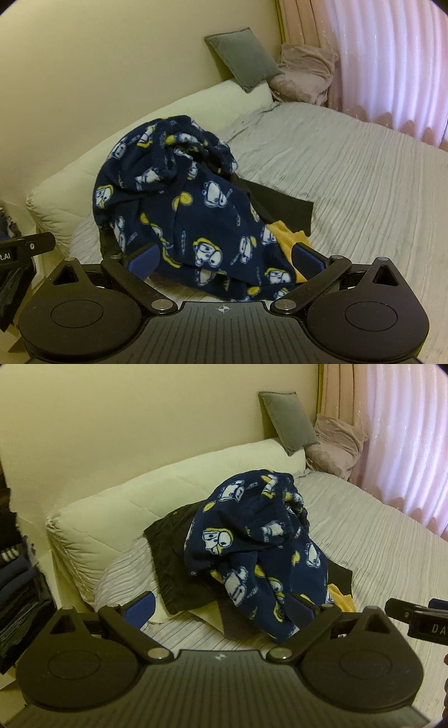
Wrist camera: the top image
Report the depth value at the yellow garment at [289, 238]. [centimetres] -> About 50.6 centimetres.
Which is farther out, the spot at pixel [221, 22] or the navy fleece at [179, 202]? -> The spot at pixel [221, 22].
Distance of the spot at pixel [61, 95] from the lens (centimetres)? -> About 61.6 centimetres.
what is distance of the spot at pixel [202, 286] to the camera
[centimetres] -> About 38.5 centimetres.
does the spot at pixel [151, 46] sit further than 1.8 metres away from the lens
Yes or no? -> No.
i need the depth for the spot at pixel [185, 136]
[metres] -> About 0.411 metres.
